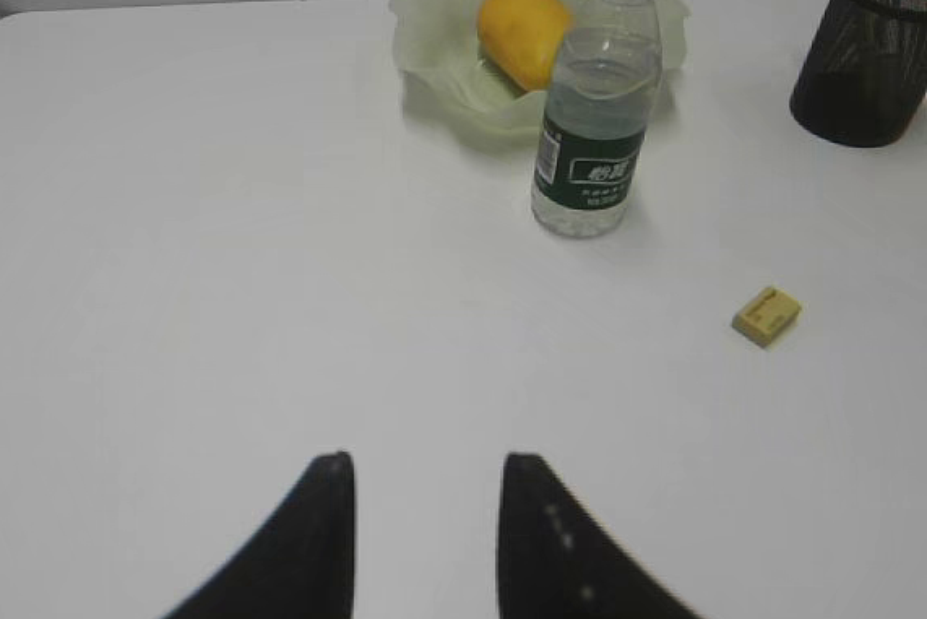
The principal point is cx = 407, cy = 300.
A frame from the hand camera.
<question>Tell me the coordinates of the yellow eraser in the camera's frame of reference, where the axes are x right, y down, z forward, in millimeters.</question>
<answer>199, 6, 438</answer>
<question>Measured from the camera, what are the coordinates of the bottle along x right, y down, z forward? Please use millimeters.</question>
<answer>103, -119, 411</answer>
